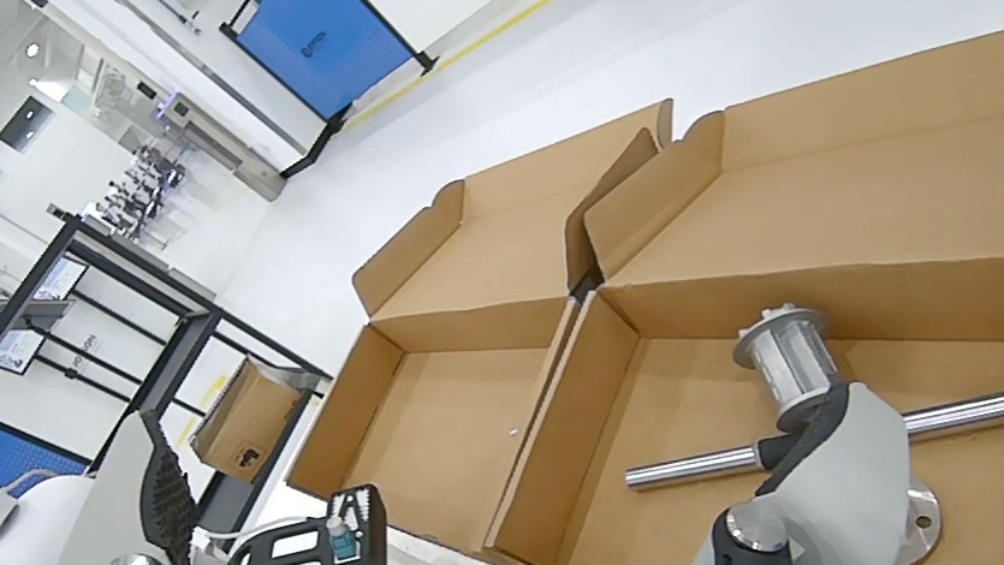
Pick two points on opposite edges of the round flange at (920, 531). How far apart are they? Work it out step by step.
Real size ~ 4.0 cm
Edge pixels: (915, 564), (929, 487)
Apparent size = sqrt((929 - 915)**2 + (564 - 487)**2) = 78 px
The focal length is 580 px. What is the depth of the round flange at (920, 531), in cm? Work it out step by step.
Distance from the camera = focal length * real size / apparent size = 580 * 4.0 / 78 = 29.7 cm
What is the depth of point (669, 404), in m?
0.430
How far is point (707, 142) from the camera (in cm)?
53.5
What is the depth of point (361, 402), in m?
0.659
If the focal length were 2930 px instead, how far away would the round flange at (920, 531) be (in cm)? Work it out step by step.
Distance from the camera = focal length * real size / apparent size = 2930 * 4.0 / 78 = 150.3 cm
